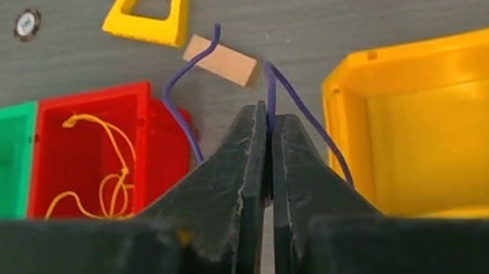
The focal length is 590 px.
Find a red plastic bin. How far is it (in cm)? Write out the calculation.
Position in the image: (74, 156)
Opposite edges: (35, 153), (188, 144)
Span in pixels = √((188 − 35)² + (153 − 144)²) = 153 px
Physical span ≈ 13.1 cm
Depth = focal length × physical span ÷ span in pixels = 590 × 13.1 ÷ 153 = 50.5 cm
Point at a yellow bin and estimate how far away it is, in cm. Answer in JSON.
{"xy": [459, 122], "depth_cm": 43.3}
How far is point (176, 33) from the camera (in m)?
0.559
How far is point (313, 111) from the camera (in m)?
0.490
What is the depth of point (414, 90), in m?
0.450
